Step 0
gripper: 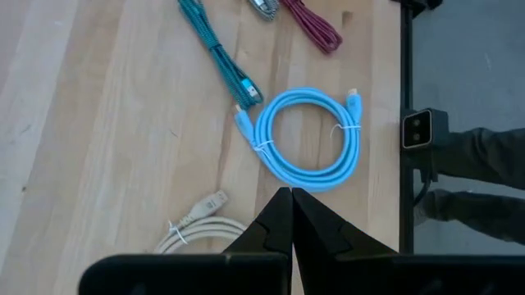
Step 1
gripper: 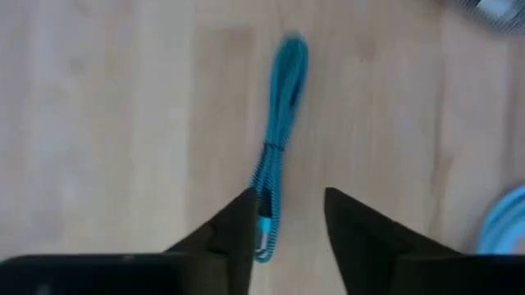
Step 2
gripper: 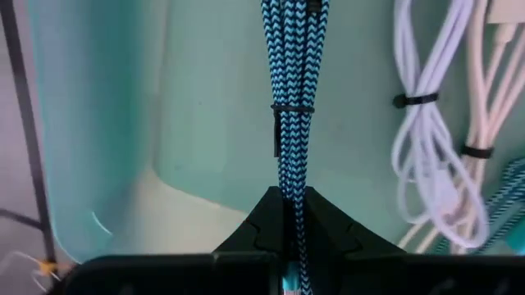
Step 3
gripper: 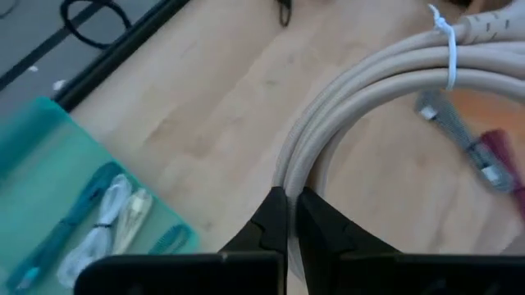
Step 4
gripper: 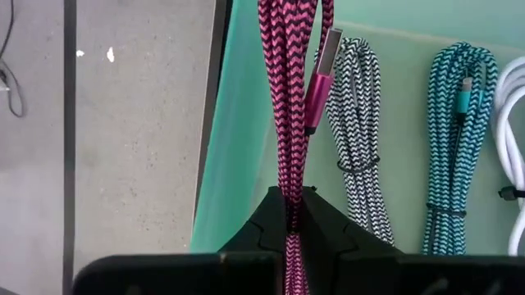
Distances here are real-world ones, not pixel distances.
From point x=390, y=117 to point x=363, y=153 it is 25 millimetres.
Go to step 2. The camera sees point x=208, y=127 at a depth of 163 millimetres.
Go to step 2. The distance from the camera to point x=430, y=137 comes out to 122 millimetres.
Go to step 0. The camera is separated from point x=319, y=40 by 350 millimetres.
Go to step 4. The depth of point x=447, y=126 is 134 millimetres.
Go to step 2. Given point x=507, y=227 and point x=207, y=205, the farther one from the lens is point x=207, y=205.
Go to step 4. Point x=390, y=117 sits 148 millimetres from the camera.
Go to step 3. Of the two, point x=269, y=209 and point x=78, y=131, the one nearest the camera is point x=269, y=209.
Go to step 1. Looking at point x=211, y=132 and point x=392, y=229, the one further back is point x=211, y=132.
